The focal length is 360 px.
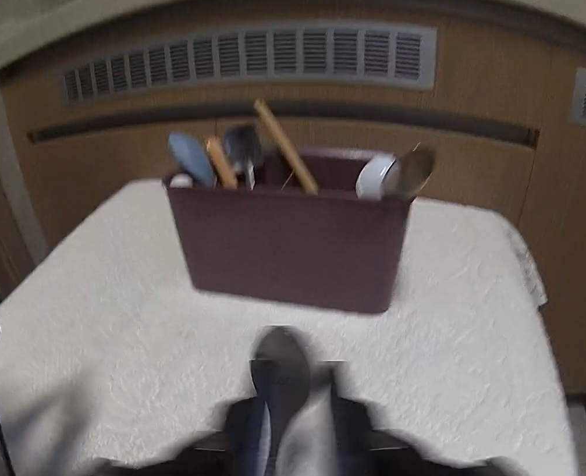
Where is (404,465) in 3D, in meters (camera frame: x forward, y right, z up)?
(0.068, 0.026, -0.052)

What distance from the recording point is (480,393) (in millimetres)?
208

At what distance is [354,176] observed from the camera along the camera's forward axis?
0.299 meters

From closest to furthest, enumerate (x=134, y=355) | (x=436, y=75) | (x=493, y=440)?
(x=493, y=440), (x=134, y=355), (x=436, y=75)

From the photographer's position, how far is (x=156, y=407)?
8.28 inches

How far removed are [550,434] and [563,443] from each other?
12mm

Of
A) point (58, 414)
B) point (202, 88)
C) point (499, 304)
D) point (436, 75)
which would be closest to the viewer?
point (58, 414)

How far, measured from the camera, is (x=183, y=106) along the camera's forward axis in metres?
0.488

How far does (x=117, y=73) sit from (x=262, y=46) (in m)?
0.237

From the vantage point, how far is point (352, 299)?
278 mm

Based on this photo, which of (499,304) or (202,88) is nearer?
(499,304)

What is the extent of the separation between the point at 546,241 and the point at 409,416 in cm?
40.8

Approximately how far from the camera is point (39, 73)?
0.489 m

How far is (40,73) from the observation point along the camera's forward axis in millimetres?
489

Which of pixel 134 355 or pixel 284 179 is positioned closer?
pixel 134 355

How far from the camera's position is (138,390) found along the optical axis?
0.724ft

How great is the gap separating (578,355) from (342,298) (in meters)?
0.620

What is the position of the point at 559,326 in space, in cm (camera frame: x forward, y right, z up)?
(50.8, 48.9, -14.6)

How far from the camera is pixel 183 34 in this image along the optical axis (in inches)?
16.62

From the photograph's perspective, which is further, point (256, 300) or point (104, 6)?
point (104, 6)

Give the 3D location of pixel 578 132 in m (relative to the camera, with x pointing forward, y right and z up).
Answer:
(0.352, 0.377, 0.155)

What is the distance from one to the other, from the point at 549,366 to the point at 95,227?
52.7 cm

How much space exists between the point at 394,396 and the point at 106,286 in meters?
0.284
